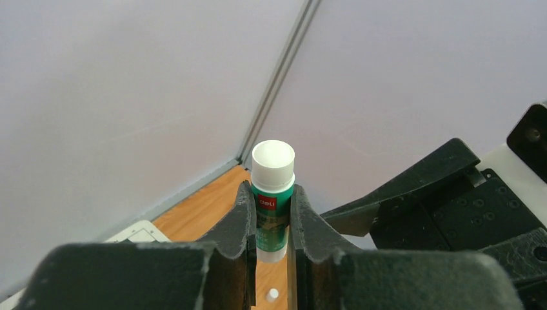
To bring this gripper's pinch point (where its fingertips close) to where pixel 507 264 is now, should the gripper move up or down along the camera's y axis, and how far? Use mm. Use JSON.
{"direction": "down", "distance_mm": 40}

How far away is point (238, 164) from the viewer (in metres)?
0.923

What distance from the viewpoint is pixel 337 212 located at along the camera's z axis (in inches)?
7.13

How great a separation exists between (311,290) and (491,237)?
0.174 m

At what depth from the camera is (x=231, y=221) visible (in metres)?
0.093

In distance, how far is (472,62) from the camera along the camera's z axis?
594 millimetres

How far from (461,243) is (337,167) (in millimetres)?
635

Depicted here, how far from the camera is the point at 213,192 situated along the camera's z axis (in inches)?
29.32

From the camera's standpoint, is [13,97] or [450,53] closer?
[13,97]

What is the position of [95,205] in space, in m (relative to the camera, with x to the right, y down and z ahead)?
(-0.307, 0.080, 0.465)

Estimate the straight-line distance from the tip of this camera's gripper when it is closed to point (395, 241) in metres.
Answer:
0.121

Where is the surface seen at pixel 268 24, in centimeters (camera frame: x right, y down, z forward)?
(-2.3, -28.6, 60.0)

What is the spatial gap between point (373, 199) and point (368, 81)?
0.581 m

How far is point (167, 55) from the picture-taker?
408 millimetres

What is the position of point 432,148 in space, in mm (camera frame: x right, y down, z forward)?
(382, -22, 688)

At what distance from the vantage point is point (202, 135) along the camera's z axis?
641 mm

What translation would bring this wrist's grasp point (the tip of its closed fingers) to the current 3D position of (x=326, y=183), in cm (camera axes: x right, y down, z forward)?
(14.8, 6.0, 70.0)

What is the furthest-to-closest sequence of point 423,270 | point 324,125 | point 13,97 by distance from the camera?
point 324,125 → point 13,97 → point 423,270

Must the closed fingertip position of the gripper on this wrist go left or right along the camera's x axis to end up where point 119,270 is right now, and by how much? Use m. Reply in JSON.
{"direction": "left", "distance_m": 0.017}

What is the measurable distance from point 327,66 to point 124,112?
50.7 centimetres

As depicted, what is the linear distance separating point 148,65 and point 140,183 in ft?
0.816

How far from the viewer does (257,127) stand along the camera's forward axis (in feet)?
2.843

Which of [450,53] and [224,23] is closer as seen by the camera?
[224,23]

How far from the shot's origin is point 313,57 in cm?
73.4

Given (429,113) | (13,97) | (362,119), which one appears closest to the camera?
(13,97)

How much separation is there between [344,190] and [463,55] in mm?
445

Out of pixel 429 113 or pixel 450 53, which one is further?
pixel 429 113
